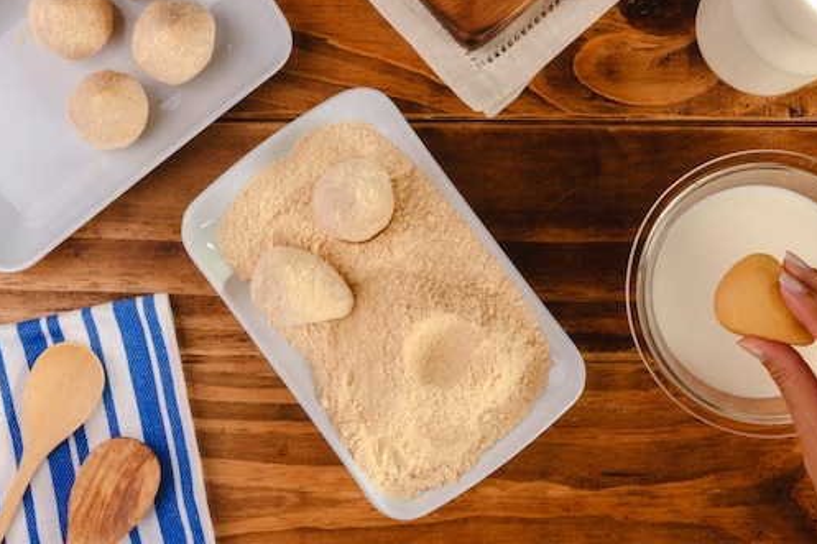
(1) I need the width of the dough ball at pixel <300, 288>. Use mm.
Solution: around 47mm
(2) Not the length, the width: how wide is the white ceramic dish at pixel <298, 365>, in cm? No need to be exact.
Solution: around 16cm
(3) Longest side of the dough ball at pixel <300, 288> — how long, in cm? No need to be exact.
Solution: around 7cm
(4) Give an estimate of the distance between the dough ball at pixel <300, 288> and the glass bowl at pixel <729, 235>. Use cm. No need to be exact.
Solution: around 27cm
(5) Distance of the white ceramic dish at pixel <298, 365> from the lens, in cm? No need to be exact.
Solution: around 78cm
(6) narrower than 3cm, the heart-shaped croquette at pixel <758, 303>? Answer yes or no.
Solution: no
